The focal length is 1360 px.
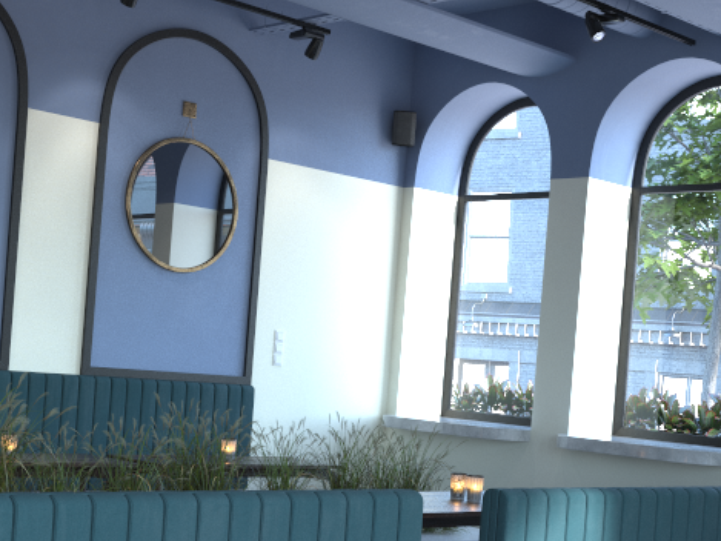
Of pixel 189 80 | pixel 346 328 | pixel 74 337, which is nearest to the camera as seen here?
pixel 74 337

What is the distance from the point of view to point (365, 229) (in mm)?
9918

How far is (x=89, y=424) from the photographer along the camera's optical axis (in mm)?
8280

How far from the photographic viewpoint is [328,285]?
9677mm

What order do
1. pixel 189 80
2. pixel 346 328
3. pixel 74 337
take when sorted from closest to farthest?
pixel 74 337 < pixel 189 80 < pixel 346 328

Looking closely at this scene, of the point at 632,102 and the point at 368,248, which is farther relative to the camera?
the point at 368,248

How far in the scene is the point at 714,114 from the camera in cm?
884

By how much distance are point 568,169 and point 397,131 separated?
1.49m

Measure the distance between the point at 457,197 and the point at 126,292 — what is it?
295 centimetres

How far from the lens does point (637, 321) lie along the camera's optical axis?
909 cm

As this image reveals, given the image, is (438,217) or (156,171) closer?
(156,171)

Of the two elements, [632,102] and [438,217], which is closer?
[632,102]

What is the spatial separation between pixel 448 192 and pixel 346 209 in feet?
3.10

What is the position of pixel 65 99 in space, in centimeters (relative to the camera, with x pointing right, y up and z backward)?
(-175, 101, -828)

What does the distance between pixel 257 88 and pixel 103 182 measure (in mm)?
1361

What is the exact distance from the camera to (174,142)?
28.8 feet

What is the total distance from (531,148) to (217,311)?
264 cm

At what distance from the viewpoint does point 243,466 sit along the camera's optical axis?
7354 millimetres

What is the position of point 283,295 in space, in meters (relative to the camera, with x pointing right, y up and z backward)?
(-0.52, -0.18, -9.40)

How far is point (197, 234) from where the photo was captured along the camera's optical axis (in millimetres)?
8905

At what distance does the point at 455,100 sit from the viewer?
9.93m

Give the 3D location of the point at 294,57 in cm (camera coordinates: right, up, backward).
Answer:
(-45, 144, -947)

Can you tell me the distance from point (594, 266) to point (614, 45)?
4.68 ft
